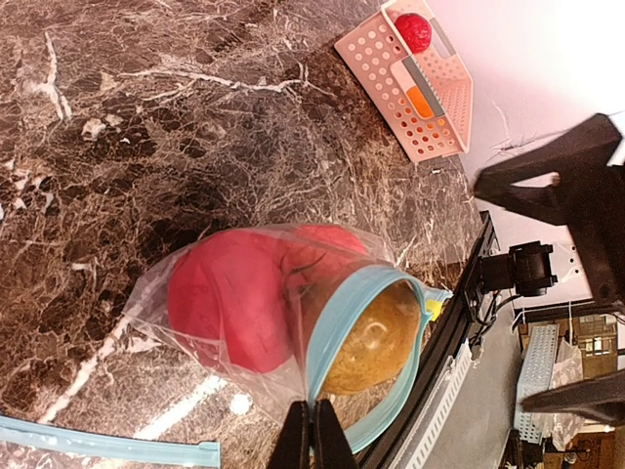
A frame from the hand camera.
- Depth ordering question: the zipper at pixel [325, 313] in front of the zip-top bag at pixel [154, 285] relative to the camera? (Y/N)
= Y
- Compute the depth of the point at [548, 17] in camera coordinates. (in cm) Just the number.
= 43.2
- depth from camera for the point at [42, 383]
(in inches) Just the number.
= 4.8
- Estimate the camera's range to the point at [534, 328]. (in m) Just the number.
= 0.767
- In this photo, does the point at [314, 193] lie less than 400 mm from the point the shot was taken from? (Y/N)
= Y
